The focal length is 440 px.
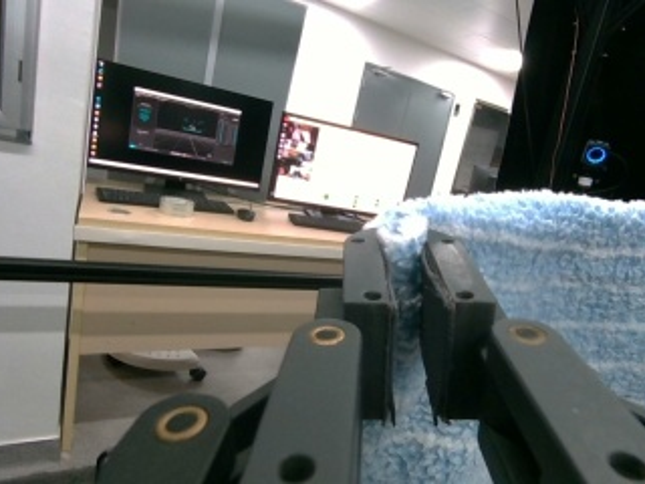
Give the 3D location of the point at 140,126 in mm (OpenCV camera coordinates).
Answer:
(-622, -398, 1537)

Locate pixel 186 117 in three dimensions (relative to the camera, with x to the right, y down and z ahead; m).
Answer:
(-0.482, -0.443, 1.591)

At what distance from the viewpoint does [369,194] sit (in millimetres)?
1906

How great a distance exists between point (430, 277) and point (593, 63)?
5.229 feet

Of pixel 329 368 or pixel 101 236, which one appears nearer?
pixel 329 368

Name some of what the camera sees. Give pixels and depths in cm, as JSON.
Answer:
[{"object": "fluffy towel", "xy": [573, 293], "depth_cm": 14.2}]

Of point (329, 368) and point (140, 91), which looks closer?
point (329, 368)

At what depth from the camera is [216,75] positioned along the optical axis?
1.87 metres

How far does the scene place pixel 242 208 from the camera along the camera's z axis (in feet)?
5.38

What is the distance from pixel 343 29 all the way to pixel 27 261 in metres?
3.81

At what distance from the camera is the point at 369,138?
71.95 inches

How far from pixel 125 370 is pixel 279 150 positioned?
42.15 inches

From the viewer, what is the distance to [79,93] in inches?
43.21

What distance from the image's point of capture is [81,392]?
5.326 feet

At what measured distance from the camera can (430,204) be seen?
0.12m

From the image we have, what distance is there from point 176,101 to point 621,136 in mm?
1505

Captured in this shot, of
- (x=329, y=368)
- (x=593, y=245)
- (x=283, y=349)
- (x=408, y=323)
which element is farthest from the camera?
(x=283, y=349)

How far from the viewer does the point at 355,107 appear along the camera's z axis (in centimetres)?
430.2
